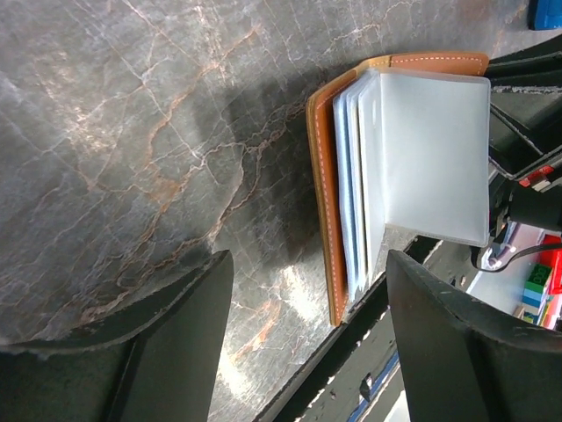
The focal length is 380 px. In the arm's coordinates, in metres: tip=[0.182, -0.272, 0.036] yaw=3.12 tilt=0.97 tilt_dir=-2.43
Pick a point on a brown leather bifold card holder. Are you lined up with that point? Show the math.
Brown leather bifold card holder: pixel (443, 61)
Where the gripper would land if it went straight down: (259, 240)
Offset right in the picture ~ 0.097 m
Offset up in the picture ~ 0.079 m
Picture right, in the arm's axes = (cos(yaw), sin(yaw)) = (cos(3.12), sin(3.12)) = (-1.000, 0.022)
Picture up, in the arm's axes = (-sin(yaw), cos(yaw)) = (-0.022, -1.000)
Move = offset right * picture right + offset up * picture up = 0.097 * (-1.000, 0.022) + 0.079 * (-0.022, -1.000) = (-0.099, -0.077) m
Target = tip + move = (0.182, -0.272) + (-0.099, -0.077) = (0.083, -0.349) m
Length of the move = sqrt((-0.099)**2 + (-0.077)**2) = 0.125 m
Lined up (within 0.02 m)? 0.125 >= 0.02, so no
